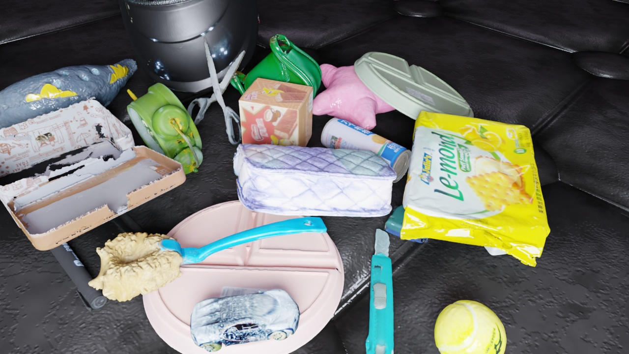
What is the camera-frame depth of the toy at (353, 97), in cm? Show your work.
Opposite edges: (323, 90), (394, 110)
True size across the line of sight ≈ 12.9 cm
Apparent size = √((394 - 323)² + (110 - 90)²) = 74 px
Focal length ≈ 450 px
Depth = focal length · true size / apparent size = 450 · 12.9 / 74 = 78.4 cm
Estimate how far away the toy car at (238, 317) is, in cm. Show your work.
Opposite edges: (190, 328), (298, 309)
True size across the line of sight ≈ 10.6 cm
Apparent size = √((298 - 190)² + (328 - 309)²) = 110 px
Depth = focal length · true size / apparent size = 450 · 10.6 / 110 = 43.4 cm
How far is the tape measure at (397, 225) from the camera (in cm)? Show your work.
Opposite edges: (397, 206), (424, 242)
True size across the line of sight ≈ 5.8 cm
Apparent size = √((424 - 397)² + (242 - 206)²) = 45 px
Depth = focal length · true size / apparent size = 450 · 5.8 / 45 = 58.0 cm
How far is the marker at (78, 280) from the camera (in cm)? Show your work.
Opposite edges: (59, 245), (100, 308)
True size across the line of sight ≈ 8.5 cm
Apparent size = √((100 - 59)² + (308 - 245)²) = 75 px
Depth = focal length · true size / apparent size = 450 · 8.5 / 75 = 51.0 cm
